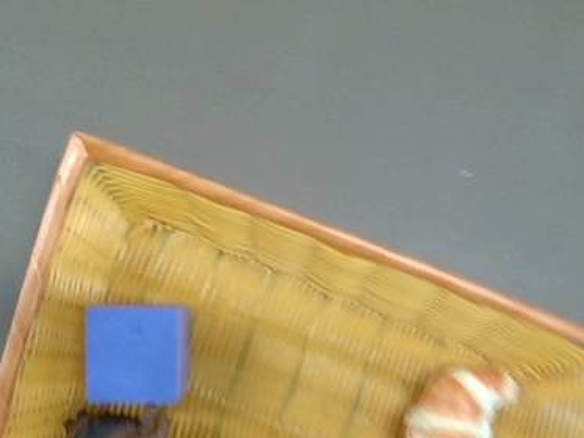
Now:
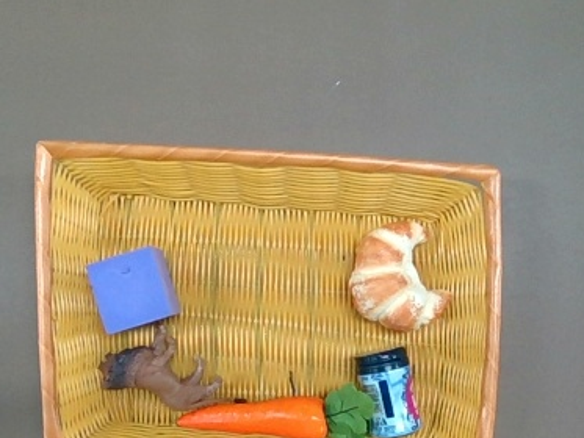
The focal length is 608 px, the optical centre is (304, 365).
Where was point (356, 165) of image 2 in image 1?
[468, 291]
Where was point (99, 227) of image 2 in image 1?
[119, 253]
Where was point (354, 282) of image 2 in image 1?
[413, 425]
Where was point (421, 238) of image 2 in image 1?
[512, 400]
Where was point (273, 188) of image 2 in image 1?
[350, 278]
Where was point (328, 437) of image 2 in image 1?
out of view
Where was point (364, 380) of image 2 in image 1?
out of view
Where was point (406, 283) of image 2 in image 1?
out of view
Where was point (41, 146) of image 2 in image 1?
[78, 138]
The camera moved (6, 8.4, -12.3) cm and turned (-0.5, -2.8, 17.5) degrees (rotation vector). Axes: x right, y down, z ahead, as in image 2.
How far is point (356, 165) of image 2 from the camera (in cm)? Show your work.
Match in image 1: (468, 291)
Lens distortion: small
Without the rotation = (468, 291) rotated by (0.5, 2.8, -17.5) degrees = (469, 234)
Parallax in x = 469 - 356 = 113 px
Pixels from centre = 469 - 304 = 165 px
Depth = (focal length * move right - pixels from centre * move ahead) / parallax = (608 * 6 - 165 * (-12.3)) / 113 = (3648 - (-2029.5)) / 113 = 5677.5 / 113 = 50.2 cm
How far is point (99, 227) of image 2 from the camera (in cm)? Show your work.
Match in image 1: (119, 253)
Lens distortion: small
Without the rotation = (119, 253) rotated by (0.5, 2.8, -17.5) degrees = (125, 305)
Parallax in y = 305 - 227 = 78 px
Pixels from centre = 305 - 365 = -60 px
Depth = (focal length * move down - pixels from centre * move ahead) / parallax = (608 * 8.4 - (-60) * (-12.3)) / 78 = (5107.2 - 738) / 78 = 4369.2 / 78 = 56.0 cm
